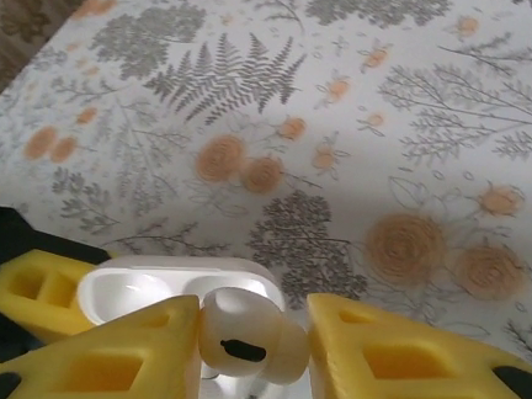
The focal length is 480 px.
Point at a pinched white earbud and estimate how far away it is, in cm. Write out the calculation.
Location: (249, 338)
Edges: (247, 375), (261, 296)
Size in pixels = sqrt((261 - 247)^2 + (375 - 296)^2) = 80 px
True size: about 1.4 cm
Depth = focal length * true size / size in pixels = 480 * 1.4 / 80 = 8.4 cm
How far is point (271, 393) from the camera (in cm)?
12.9
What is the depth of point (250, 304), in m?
0.087
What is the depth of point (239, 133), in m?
0.357
